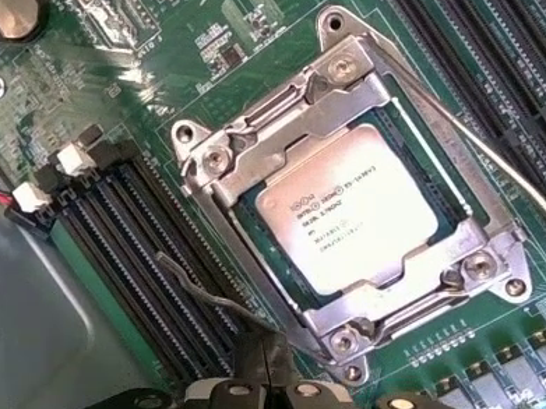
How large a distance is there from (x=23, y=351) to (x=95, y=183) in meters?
0.056

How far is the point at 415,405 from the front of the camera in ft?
0.346

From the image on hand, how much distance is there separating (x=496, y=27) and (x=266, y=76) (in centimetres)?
6.4

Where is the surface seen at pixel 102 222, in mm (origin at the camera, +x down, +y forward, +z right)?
(6, 180, -57)

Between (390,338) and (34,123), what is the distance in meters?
0.136

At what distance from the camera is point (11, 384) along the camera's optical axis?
0.142 meters

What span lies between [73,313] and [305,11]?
12.3 centimetres

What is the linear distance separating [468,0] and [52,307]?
154 millimetres

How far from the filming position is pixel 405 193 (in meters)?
0.161

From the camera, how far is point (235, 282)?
0.181m

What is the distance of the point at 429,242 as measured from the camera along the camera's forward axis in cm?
16.4

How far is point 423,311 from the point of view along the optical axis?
17.0cm

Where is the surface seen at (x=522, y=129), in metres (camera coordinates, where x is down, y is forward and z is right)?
(-0.021, 0.158, 0.068)

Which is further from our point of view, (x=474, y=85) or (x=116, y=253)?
(x=116, y=253)

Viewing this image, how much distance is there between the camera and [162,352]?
188 millimetres

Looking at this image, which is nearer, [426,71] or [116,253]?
[426,71]

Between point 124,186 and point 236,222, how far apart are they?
0.039 meters

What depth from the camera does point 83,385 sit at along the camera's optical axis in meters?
0.166

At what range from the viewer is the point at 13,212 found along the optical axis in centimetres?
17.2

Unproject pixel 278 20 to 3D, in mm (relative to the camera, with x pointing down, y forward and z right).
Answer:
(-55, 163, 1)
